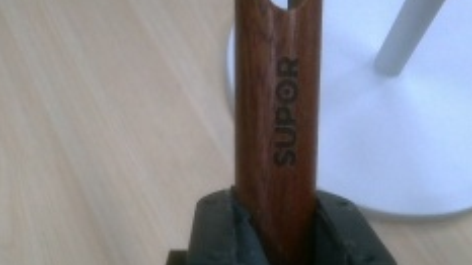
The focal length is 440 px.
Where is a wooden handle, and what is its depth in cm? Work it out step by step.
Position in the image: (276, 31)
Edges: (236, 196), (315, 196)
Span in the image = 315 − 236 = 79 px
Physical span ≈ 1.7 cm
Distance from the camera = focal length × physical span ÷ span in the image = 440 × 1.7 ÷ 79 = 9.5 cm
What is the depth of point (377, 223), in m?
0.254
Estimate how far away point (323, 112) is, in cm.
27.0
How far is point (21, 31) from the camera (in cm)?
28.7
